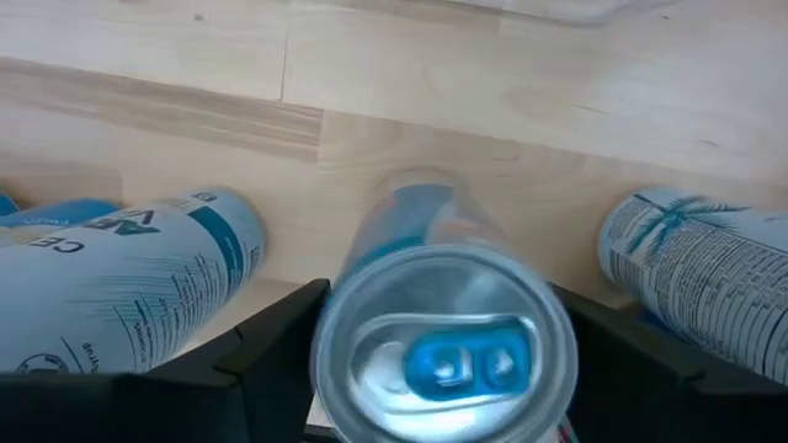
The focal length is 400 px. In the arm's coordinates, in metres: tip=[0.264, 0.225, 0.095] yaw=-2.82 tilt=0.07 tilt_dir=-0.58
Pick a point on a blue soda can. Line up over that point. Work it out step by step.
Blue soda can: at (445, 346)
Going straight down, the gripper lands at: (433, 292)
Error right in the picture ≈ 0.000 m
Error up in the picture ≈ 0.004 m
Picture right, in the arm's axes = (cos(yaw), sin(yaw)) = (cos(-2.82), sin(-2.82)) = (-0.949, -0.316)
Picture up, in the arm's axes = (-sin(yaw), cos(yaw)) = (0.316, -0.949)
Move = error right × picture right + error up × picture up = 0.000 × (-0.949, -0.316) + 0.004 × (0.316, -0.949) = (0.001, -0.004) m
Target = tip + move = (0.264, 0.225) + (0.001, -0.004) = (0.265, 0.221) m
Distance to move = √(0.001² + (-0.004)²) = 0.004 m
Lined up already (within 0.02 m)? 0.004 < 0.02, so yes
